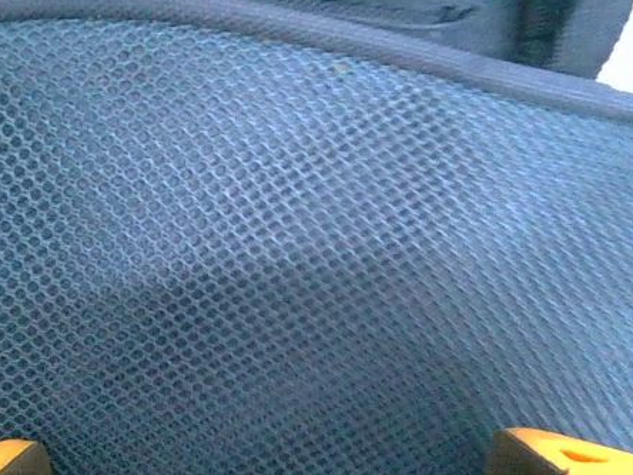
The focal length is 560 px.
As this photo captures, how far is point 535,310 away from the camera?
0.104 m

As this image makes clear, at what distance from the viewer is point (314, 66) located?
0.346 feet

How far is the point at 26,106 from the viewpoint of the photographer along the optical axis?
0.095 metres

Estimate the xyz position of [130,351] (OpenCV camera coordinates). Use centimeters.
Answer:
(-3.2, 2.0, 9.3)

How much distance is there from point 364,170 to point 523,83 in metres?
0.036

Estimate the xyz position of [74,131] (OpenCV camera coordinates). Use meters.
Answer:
(-0.042, -0.019, 0.095)

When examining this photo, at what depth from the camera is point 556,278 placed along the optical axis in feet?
0.349

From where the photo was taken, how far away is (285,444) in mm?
98

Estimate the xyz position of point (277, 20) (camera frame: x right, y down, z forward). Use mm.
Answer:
(-7, -40, 104)

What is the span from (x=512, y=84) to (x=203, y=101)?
5.9cm

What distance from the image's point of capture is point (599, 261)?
0.358 feet

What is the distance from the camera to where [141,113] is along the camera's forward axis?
97mm

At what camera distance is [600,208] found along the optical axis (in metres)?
0.113

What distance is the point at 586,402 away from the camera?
10.5 cm

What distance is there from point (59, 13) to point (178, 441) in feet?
0.259

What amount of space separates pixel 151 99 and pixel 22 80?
23 mm

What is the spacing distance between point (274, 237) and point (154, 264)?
2.1 cm

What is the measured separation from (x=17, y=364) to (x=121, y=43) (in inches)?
2.34
